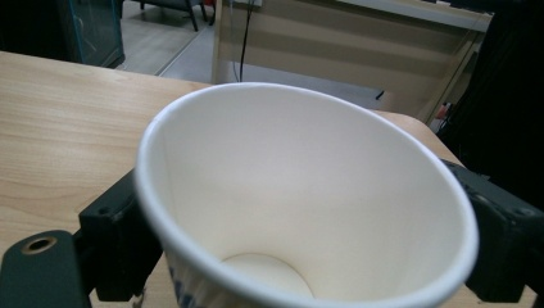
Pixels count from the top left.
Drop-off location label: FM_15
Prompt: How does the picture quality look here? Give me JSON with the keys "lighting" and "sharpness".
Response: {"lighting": "dim indoor light", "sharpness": "slightly soft"}

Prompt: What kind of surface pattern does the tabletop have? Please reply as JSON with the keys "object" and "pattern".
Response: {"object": "tabletop", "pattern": "light wood grain"}

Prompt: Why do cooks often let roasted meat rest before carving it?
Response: Resting helps the meat hold on to more of its juices when it is cut.

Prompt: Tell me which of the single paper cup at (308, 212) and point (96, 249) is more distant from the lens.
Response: single paper cup at (308, 212)

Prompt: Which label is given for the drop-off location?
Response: The drop-off location label is FM_15.

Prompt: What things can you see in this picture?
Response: I can see a white paper cup held between dark gripper fingers, a wooden table, another desk or panel behind it, a cable and part of a chair.

